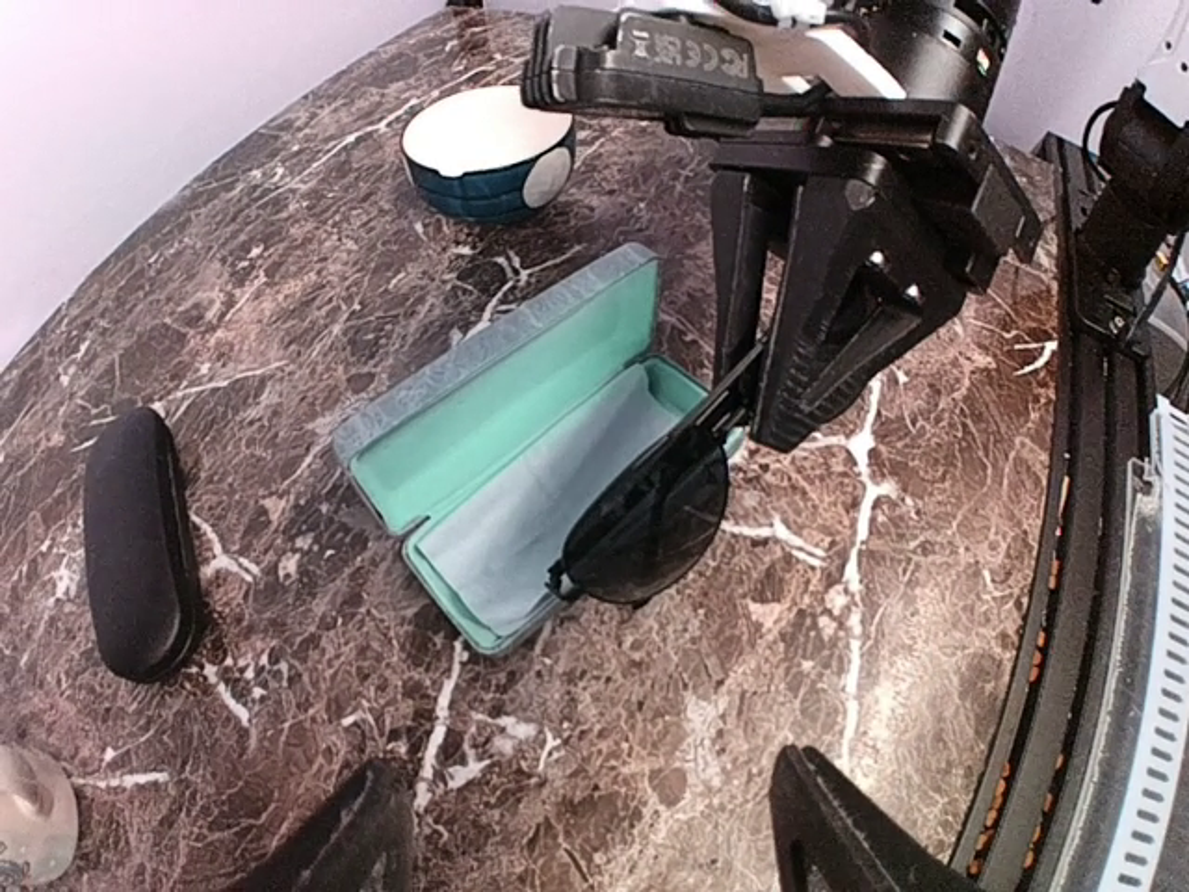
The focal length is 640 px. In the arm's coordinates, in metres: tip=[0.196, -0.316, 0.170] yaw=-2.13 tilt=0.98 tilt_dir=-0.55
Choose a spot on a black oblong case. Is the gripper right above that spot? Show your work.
Black oblong case: pixel (142, 565)
Going straight down, the gripper lands at: (599, 801)
Gap right in the picture ≈ -0.212 m
Gap up in the picture ≈ 0.086 m
Picture right, in the arm's axes = (cos(yaw), sin(yaw)) = (cos(-2.13), sin(-2.13)) = (-0.531, -0.848)
Picture up, in the arm's axes = (-sin(yaw), cos(yaw)) = (0.848, -0.531)
Move = gap right · picture right + gap up · picture up = -0.212 · (-0.531, -0.848) + 0.086 · (0.848, -0.531) = (0.185, 0.134) m
Goal = tip + move = (0.196, -0.316) + (0.185, 0.134) = (0.381, -0.182) m
Distance to move = √(0.185² + 0.134²) = 0.228 m
Lined up (within 0.02 m)? 0.228 ≥ 0.02, so no
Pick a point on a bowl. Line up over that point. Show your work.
Bowl: pixel (489, 158)
Going straight down, the gripper lands at: (599, 801)
Gap right in the picture ≈ -0.053 m
Gap up in the picture ≈ 0.323 m
Picture right, in the arm's axes = (cos(yaw), sin(yaw)) = (cos(-2.13), sin(-2.13)) = (-0.531, -0.848)
Picture up, in the arm's axes = (-sin(yaw), cos(yaw)) = (0.848, -0.531)
Move = gap right · picture right + gap up · picture up = -0.053 · (-0.531, -0.848) + 0.323 · (0.848, -0.531) = (0.302, -0.127) m
Goal = tip + move = (0.196, -0.316) + (0.302, -0.127) = (0.498, -0.443) m
Distance to move = √(0.302² + (-0.127)²) = 0.328 m
Already lined up (within 0.02 m)? 0.328 ≥ 0.02, so no
